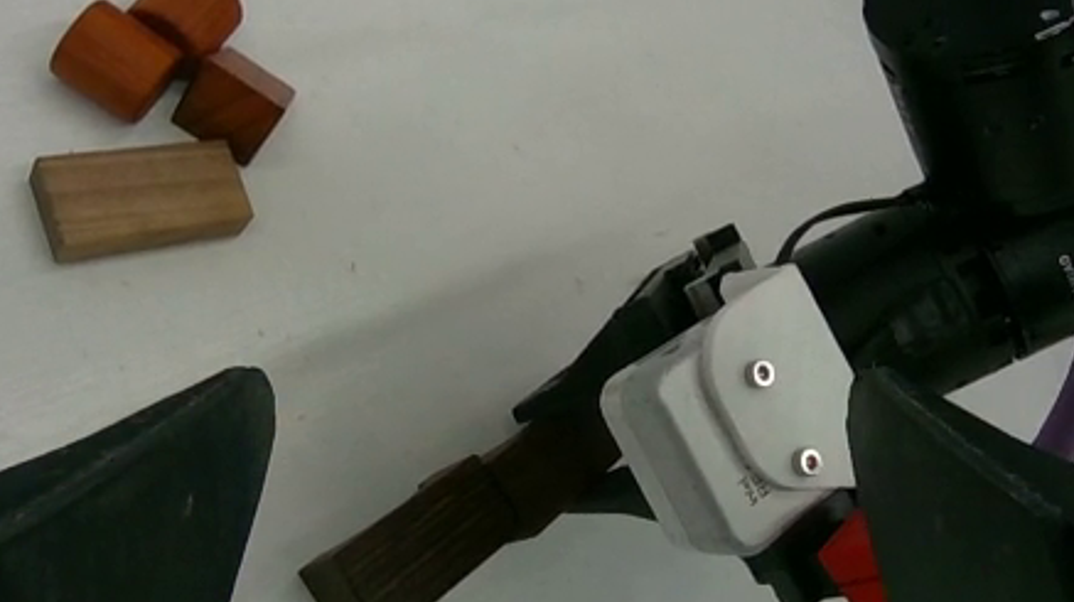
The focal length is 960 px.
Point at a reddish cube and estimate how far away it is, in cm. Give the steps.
Location: (237, 104)
Opposite edges: (191, 79), (273, 128)
Apparent span = √((273 − 191)² + (128 − 79)²) = 96 px
True span ≈ 3.0 cm
Depth = focal length × true span ÷ apparent span = 960 × 3.0 ÷ 96 = 30.0 cm
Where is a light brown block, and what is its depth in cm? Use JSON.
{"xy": [143, 202], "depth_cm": 30.0}
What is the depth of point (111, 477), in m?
0.10
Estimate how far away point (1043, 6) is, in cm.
20.5
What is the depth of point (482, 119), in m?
0.43
